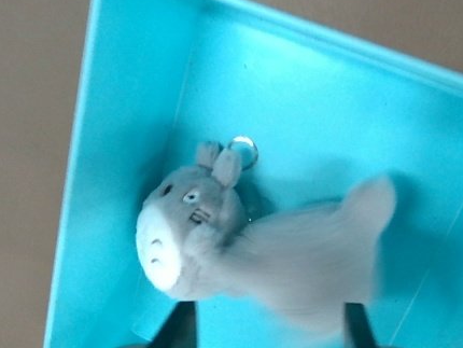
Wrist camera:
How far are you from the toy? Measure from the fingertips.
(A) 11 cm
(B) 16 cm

A

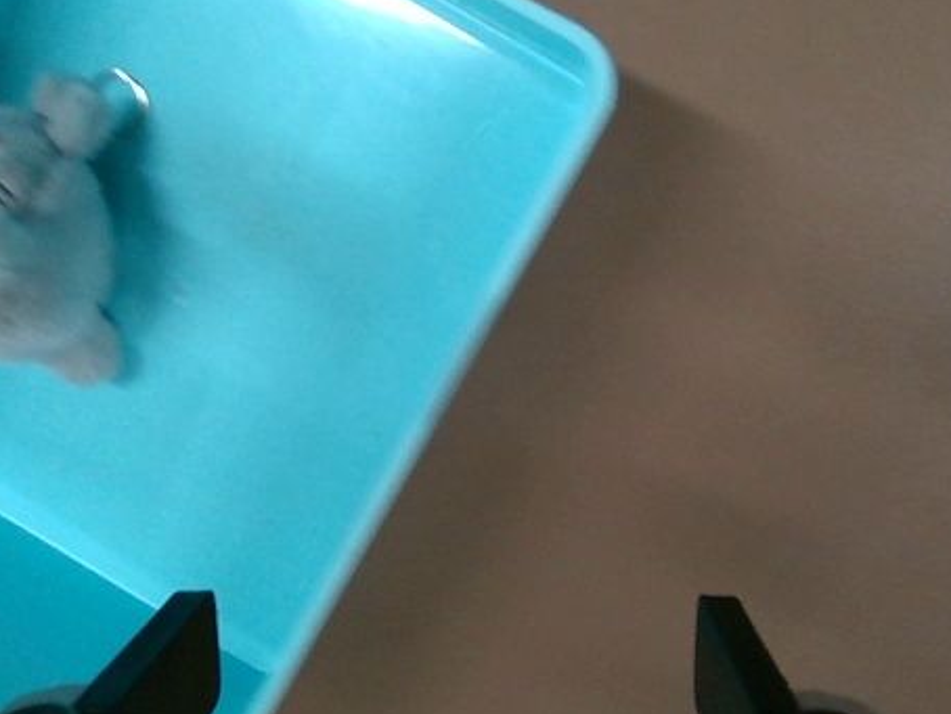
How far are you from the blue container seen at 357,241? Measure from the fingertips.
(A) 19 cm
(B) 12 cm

A

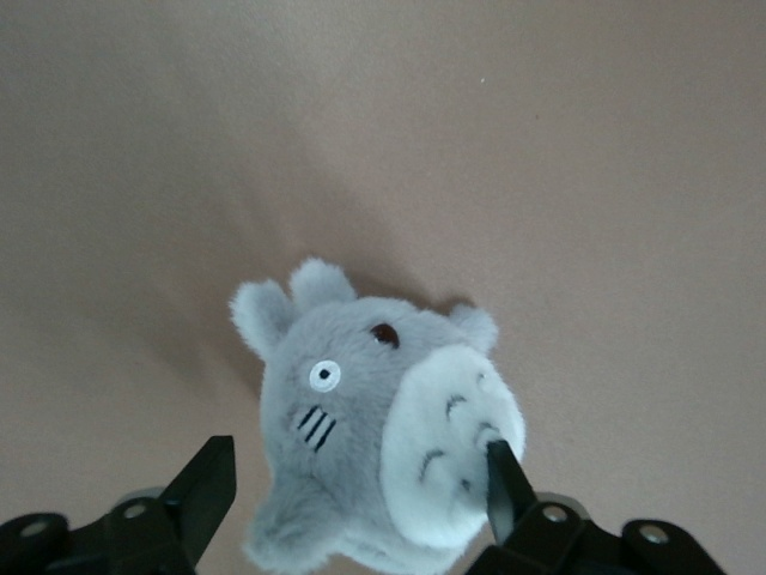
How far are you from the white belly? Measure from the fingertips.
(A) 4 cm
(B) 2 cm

A

